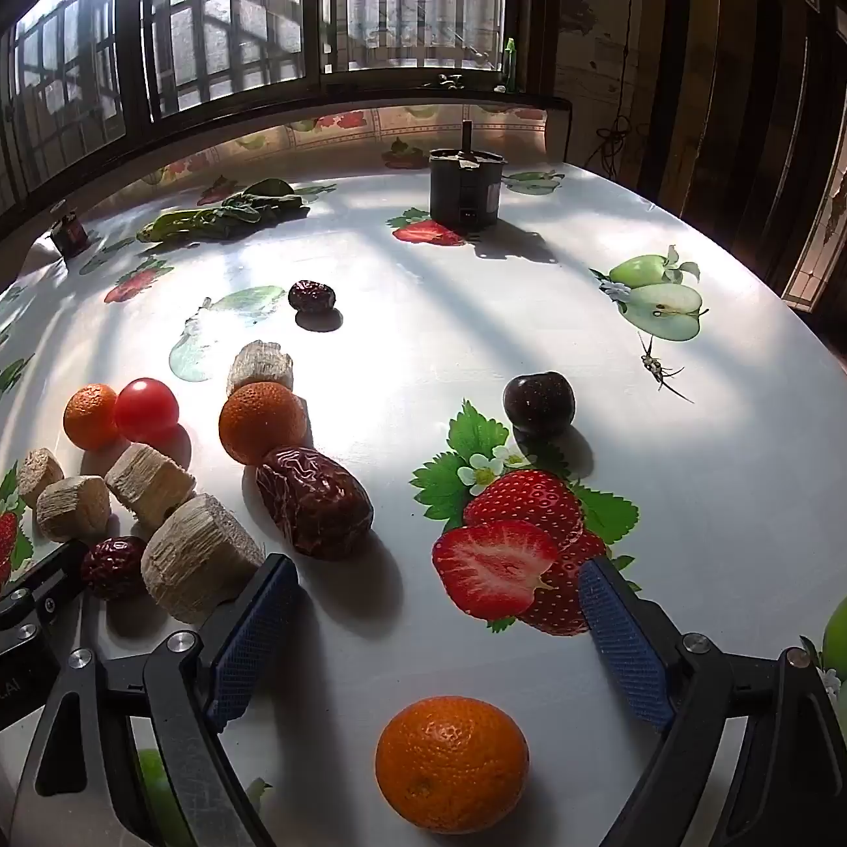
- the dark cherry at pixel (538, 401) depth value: 13.8 centimetres
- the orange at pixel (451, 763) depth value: 6.3 centimetres
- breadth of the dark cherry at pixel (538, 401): 2.6 centimetres
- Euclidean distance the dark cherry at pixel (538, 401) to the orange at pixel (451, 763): 11.5 centimetres
